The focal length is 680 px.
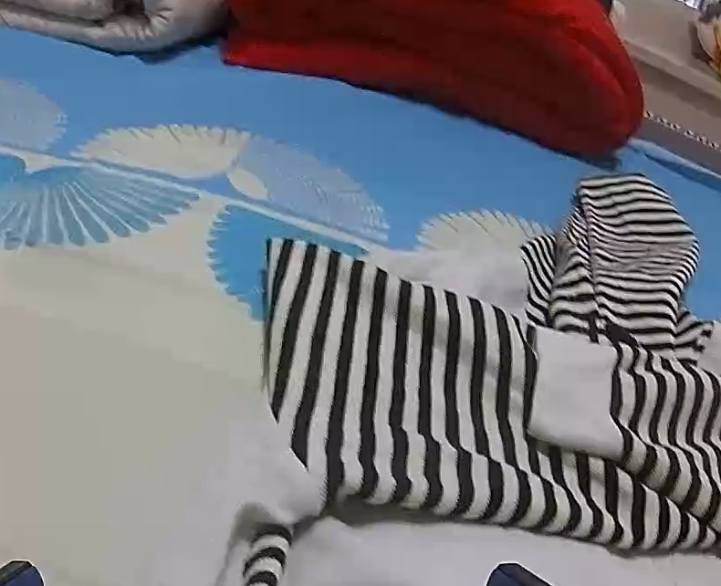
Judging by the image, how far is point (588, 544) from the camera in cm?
32.5

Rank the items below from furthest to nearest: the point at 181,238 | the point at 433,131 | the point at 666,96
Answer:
the point at 666,96 → the point at 433,131 → the point at 181,238

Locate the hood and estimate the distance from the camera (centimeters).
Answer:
(628, 249), 65.1 centimeters

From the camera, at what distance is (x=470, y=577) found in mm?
284

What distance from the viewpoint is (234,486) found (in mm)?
298

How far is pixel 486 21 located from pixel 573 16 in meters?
0.116

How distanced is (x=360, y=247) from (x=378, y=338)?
0.149m

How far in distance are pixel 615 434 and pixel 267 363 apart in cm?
20.0

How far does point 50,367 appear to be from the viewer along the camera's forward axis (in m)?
0.339

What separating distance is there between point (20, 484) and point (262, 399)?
0.444ft

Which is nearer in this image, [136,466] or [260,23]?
[136,466]

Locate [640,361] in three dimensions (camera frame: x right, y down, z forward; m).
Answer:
(0.187, 0.039, 0.427)

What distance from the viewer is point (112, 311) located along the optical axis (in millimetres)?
389

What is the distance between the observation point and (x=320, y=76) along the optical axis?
0.892 m

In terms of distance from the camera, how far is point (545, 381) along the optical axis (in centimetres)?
38.5

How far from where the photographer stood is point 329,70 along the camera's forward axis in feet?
2.911

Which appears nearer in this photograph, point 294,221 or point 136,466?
point 136,466

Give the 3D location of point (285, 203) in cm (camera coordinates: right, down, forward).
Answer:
(-6.1, -7.5, 56.4)
